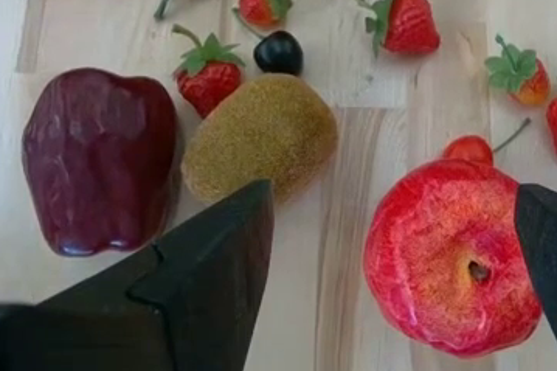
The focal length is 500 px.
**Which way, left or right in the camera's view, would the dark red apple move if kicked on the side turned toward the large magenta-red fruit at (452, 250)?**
left

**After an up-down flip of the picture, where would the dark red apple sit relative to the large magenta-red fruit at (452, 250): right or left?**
left

